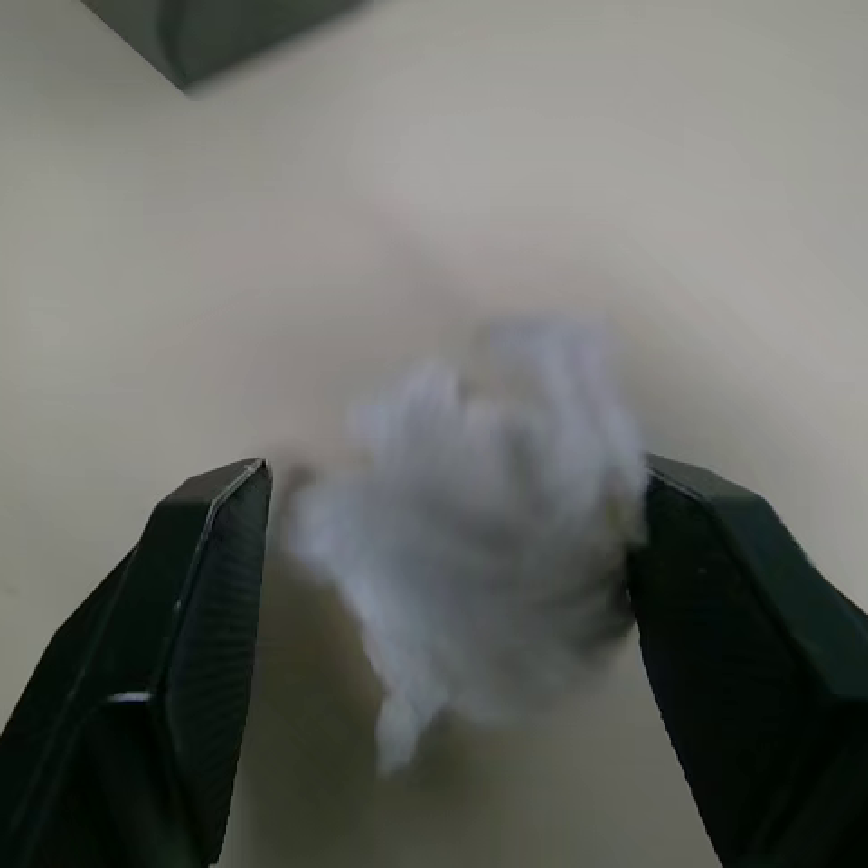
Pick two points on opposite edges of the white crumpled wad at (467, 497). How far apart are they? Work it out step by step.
True span ≈ 4.6 cm
Edge pixels: (416, 369), (552, 705)
Span in the image = √((552 - 416)² + (705 - 369)²) = 362 px
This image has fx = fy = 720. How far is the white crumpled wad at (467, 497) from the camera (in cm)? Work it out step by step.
Distance = focal length × true span / span in the image = 720 × 4.6 / 362 = 9.1 cm
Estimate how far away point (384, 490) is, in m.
0.09
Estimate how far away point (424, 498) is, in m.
0.09
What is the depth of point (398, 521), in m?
0.09
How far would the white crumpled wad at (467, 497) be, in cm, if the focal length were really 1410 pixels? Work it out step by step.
Distance = focal length × true span / span in the image = 1410 × 4.6 / 362 = 17.9 cm
